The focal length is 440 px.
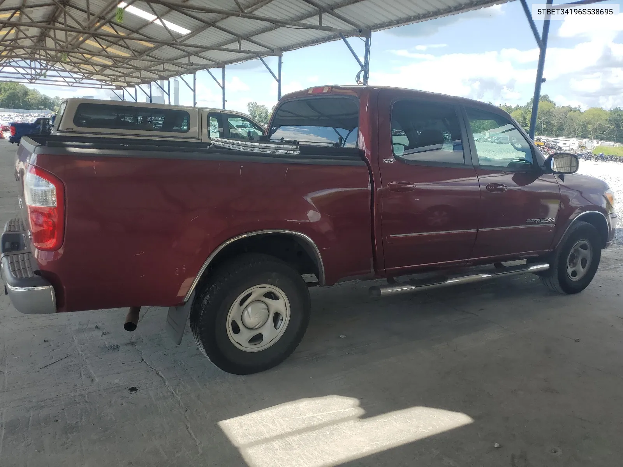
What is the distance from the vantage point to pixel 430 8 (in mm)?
9367

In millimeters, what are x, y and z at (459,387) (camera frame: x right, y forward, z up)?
(991, 2922, -1035)

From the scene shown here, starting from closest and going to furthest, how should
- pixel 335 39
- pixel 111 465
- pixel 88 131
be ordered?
pixel 111 465
pixel 88 131
pixel 335 39

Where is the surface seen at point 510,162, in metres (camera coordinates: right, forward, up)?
(1.88, 4.12, 0.67)

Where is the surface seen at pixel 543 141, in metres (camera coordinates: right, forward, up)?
(7.88, 14.79, 3.11)

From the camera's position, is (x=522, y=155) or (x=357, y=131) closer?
(x=357, y=131)

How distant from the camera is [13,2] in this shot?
47.7 feet

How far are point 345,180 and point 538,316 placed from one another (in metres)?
2.57

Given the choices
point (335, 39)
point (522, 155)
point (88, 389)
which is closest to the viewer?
point (88, 389)

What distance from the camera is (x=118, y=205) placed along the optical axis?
7.48 feet

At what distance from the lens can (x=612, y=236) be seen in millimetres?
4930

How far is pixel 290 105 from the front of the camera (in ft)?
14.3

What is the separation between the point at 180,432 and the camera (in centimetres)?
237

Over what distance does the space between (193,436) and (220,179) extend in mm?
1423

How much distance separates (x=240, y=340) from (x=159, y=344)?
2.77 feet

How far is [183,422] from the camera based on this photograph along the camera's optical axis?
2.46 m

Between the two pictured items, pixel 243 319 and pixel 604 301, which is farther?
pixel 604 301

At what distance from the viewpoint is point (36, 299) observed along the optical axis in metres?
2.23

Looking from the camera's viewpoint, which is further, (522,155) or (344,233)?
(522,155)

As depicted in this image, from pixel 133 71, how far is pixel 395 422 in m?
30.4

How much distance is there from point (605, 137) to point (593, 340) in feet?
50.7

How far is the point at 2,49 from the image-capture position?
23.9 meters

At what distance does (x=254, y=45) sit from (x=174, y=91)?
15351 millimetres
